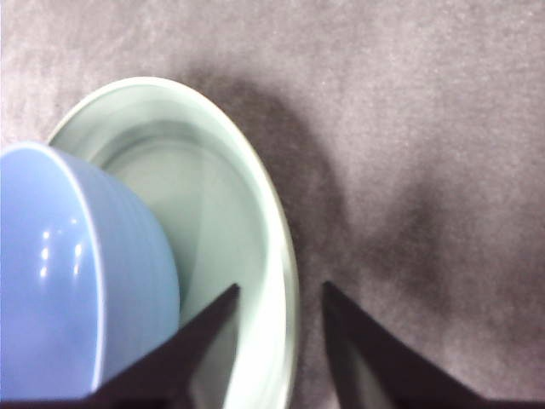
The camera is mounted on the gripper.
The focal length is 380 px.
**I'd like the distance from the camera to the bowl at <67, 272>. In mm, please. Use a full sentence.**
The camera depth at the bowl at <67, 272> is 192 mm.

**What's the distance from my viewpoint to the spot at pixel <40, 362> in mm? Use a full sentence.**
The image puts the spot at pixel <40, 362> at a depth of 183 mm.

**how far is it the bowl at <67, 272> to the spot at pixel <524, 276>
In mm, please. Use a full sentence.**
The vector from the bowl at <67, 272> to the spot at pixel <524, 276> has a length of 194 mm.

**Check: the spot at pixel <177, 105> nearer than 100 mm to camera?**
No

**How far is the spot at pixel <60, 385> from where the picture was taken in mm? Use a full sentence.**
The camera sees the spot at pixel <60, 385> at a depth of 179 mm.

